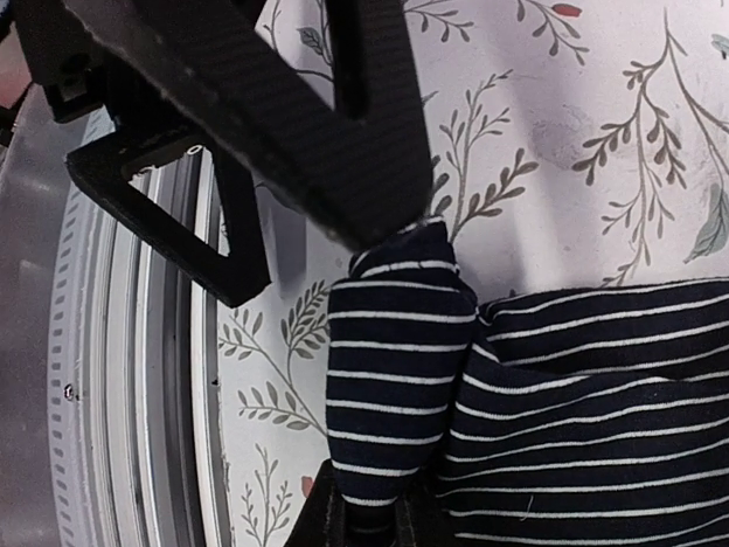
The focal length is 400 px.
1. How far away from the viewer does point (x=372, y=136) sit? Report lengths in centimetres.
Around 4.6 centimetres.
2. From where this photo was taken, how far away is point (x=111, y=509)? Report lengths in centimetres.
Around 15.4 centimetres.
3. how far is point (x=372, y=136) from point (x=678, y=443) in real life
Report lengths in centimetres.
Around 9.5 centimetres.
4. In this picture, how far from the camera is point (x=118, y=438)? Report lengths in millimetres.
Around 159 millimetres.
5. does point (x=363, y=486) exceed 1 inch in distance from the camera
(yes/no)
Yes.
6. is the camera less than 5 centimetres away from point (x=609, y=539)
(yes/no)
No.
